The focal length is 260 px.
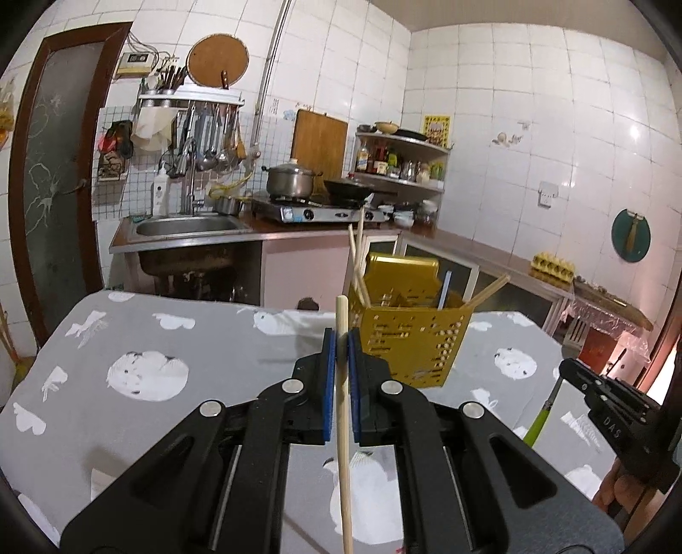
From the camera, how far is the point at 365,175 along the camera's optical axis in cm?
189.1

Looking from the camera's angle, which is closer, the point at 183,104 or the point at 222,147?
the point at 183,104

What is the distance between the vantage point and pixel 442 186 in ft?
6.195

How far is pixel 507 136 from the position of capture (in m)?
1.445

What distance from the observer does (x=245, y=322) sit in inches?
16.42

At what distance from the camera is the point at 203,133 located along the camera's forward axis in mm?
1120

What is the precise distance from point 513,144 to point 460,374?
183.8 centimetres

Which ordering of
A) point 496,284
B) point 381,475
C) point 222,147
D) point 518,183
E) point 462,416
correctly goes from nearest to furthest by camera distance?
point 462,416 → point 381,475 → point 496,284 → point 222,147 → point 518,183

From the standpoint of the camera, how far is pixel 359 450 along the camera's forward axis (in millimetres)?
233

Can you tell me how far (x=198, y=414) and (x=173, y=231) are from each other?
1.090 m

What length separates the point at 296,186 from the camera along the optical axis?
49.21 inches

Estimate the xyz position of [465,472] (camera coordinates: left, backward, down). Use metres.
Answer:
(-0.033, -0.049, 0.053)

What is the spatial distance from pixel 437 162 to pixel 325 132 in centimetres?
91.9

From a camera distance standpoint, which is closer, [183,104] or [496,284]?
[496,284]

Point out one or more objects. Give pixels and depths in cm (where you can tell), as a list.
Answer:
- sink (188,226): 100.9 cm
- yellow perforated utensil basket (409,341): 30.2 cm
- wooden chopstick (343,426)
- pot (292,183): 123.7 cm

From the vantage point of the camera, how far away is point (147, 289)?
3.984ft

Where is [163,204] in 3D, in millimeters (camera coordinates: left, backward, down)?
(915, -1100, -344)

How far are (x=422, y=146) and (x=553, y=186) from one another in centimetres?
103.7
